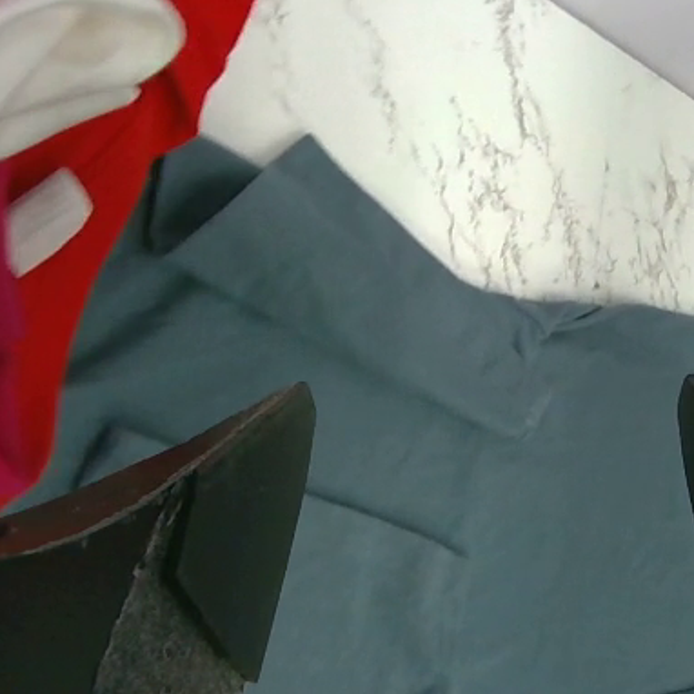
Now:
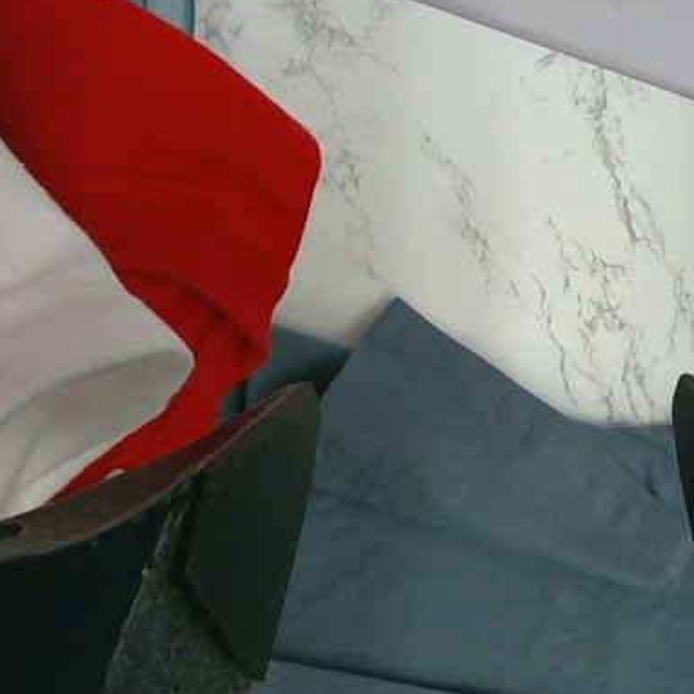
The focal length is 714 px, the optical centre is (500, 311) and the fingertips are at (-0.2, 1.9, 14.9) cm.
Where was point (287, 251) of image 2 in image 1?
[229, 36]
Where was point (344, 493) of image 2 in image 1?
[243, 298]
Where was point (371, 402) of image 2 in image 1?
[281, 214]
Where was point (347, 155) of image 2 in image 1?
out of view
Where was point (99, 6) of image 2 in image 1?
out of view
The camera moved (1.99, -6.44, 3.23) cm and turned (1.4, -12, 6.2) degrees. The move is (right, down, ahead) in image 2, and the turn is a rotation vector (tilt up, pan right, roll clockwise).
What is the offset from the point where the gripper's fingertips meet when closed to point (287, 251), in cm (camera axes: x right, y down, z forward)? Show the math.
Match in image 1: (229, 36)
Lens distortion: small
Without the rotation = (229, 36) rotated by (-1.4, 12, -6.2) degrees = (366, 92)
Shift in y = 92 − 251 = -159 px
Pixels from centre = 92 − 311 = -219 px
Depth = (focal length × move down − pixels from centre × move ahead) ÷ shift = (714 × (-6.44) − (-219) × 3.23) ÷ (-159) = (-4598.16 − (-707.37)) ÷ (-159) = -3890.79 ÷ (-159) = 24.5 cm
Right of the camera = (x − centre x) × depth ÷ focal length = (287 − 500) × 24.5 ÷ 714 = -7.3 cm
Down from the camera = (y − centre y) × depth ÷ focal length = (251 − 311) × 24.5 ÷ 714 = -2.1 cm
From the fingertips = (right, down, depth) − fingertips = (-7.3, -2.1, 24.5) − (-0.2, 1.9, 14.9) = (-7.1, -4.0, 9.6) cm
If I closed now, would that point be between the fingertips? no
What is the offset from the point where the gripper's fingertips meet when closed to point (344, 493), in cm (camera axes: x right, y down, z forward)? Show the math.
Match in image 1: (243, 298)
Lens distortion: small
Without the rotation = (243, 298) rotated by (-1.4, 12, -6.2) degrees = (403, 334)
Shift in y = 334 − 493 = -159 px
Pixels from centre = 334 − 311 = 23 px
Depth = (focal length × move down − pixels from centre × move ahead) ÷ shift = (714 × (-6.44) − 23 × 3.23) ÷ (-159) = (-4598.16 − 74.29) ÷ (-159) = -4672.45 ÷ (-159) = 29.4 cm
Right of the camera = (x − centre x) × depth ÷ focal length = (344 − 500) × 29.4 ÷ 714 = -6.4 cm
Down from the camera = (y − centre y) × depth ÷ focal length = (493 − 311) × 29.4 ÷ 714 = 7.5 cm
From the fingertips = (right, down, depth) − fingertips = (-6.4, 7.5, 29.4) − (-0.2, 1.9, 14.9) = (-6.2, 5.6, 14.5) cm
If I closed now, would that point be between the fingertips? no
